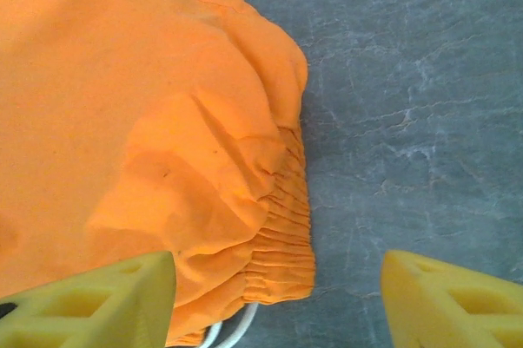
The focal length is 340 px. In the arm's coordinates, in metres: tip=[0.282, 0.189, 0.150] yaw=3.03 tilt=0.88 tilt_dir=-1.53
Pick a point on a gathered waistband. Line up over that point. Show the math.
Gathered waistband: pixel (282, 255)
Going straight down, the gripper lands at: (314, 278)
Error right in the image ≈ -0.015 m
Error up in the image ≈ 0.012 m
Image right, in the arm's axes = (cos(yaw), sin(yaw)) = (cos(3.03), sin(3.03)) = (-0.994, 0.111)
Image up, in the arm's axes = (-sin(yaw), cos(yaw)) = (-0.111, -0.994)
Move = error right × image right + error up × image up = -0.015 × (-0.994, 0.111) + 0.012 × (-0.111, -0.994) = (0.014, -0.014) m
New position = tip + move = (0.282, 0.189) + (0.014, -0.014) = (0.296, 0.175) m
Length of the move = √(0.014² + (-0.014)²) = 0.01980 m
Lined up before moving (within 0.02 m)? 0.01980 < 0.02, so yes
